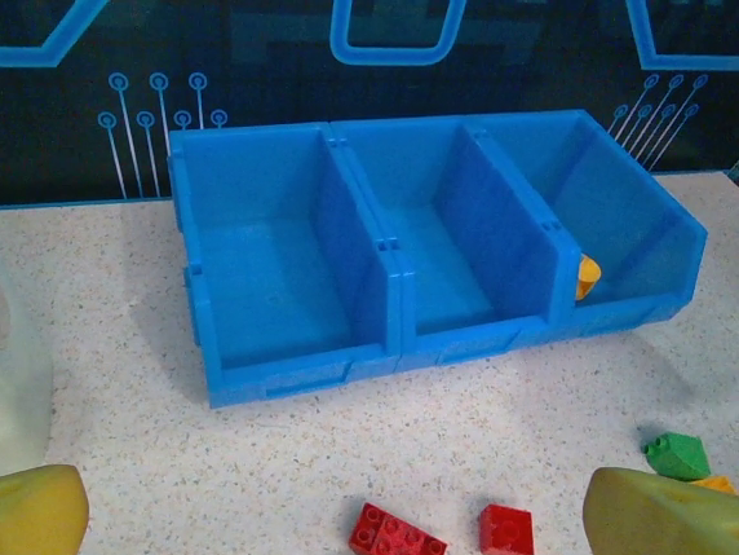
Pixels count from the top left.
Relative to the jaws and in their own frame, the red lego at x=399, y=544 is 4.7 centimeters right, 22.9 centimeters down and 16.9 centimeters forward.
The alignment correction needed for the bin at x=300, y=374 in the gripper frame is 2.4 centimeters left and 13.5 centimeters down.
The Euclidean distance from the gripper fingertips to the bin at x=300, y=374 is 27.4 centimeters.
